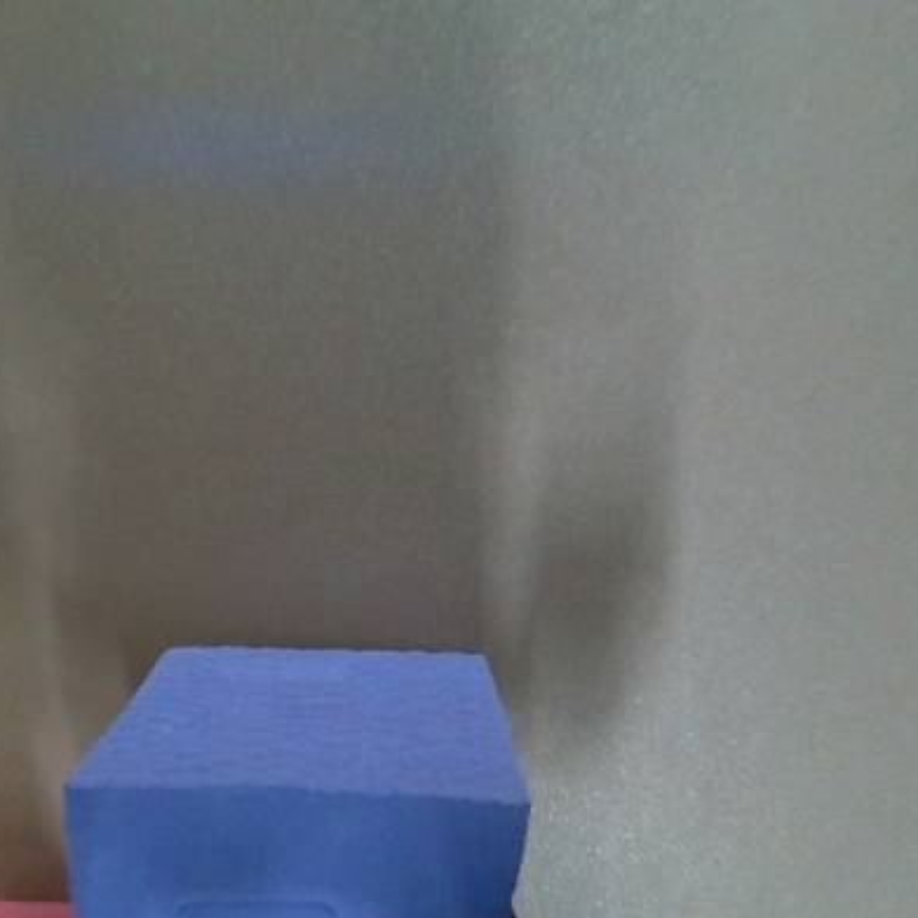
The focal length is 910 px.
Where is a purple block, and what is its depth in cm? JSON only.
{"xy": [301, 820], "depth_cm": 11.2}
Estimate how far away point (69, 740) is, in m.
0.185
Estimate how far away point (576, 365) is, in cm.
15.8
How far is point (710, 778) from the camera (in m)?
0.172
